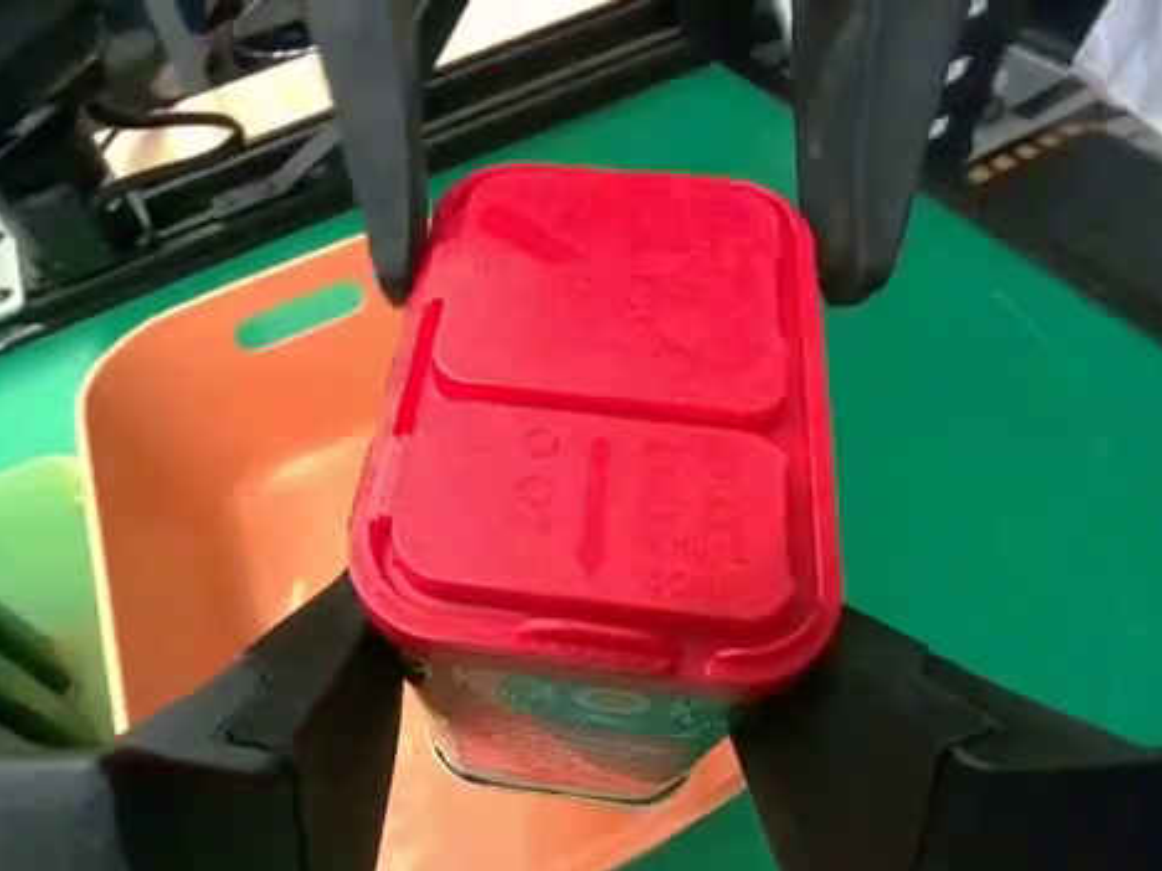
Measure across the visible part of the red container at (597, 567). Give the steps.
True size ≈ 4.6 cm
Edges: (365, 469), (833, 501)
Size in the image = √((833 - 365)² + (501 - 469)²) = 469 px
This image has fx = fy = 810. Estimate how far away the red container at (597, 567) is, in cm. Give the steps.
Distance = focal length · true size / size in the image = 810 · 4.6 / 469 = 7.9 cm
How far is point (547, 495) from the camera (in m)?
0.08
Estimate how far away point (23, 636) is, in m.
0.25
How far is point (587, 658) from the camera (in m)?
0.07
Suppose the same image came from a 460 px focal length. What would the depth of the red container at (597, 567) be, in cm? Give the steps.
Distance = focal length · true size / size in the image = 460 · 4.6 / 469 = 4.5 cm
